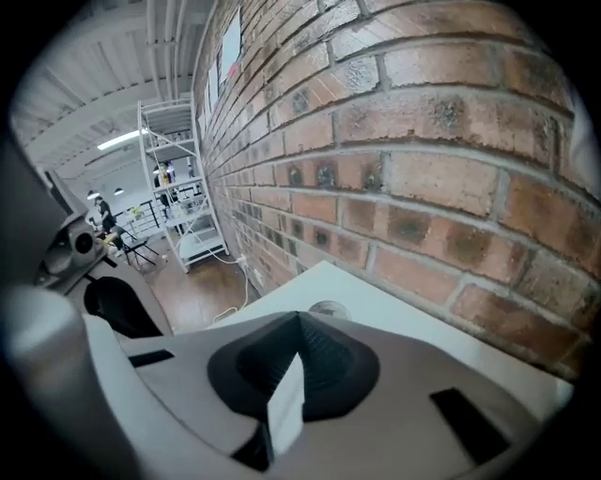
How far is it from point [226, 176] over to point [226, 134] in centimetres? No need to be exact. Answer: about 22 cm
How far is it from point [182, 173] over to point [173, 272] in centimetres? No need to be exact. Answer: about 129 cm
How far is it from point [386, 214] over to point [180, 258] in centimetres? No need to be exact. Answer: about 192 cm
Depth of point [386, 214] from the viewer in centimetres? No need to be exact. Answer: about 15 cm
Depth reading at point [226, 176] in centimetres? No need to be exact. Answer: about 65 cm
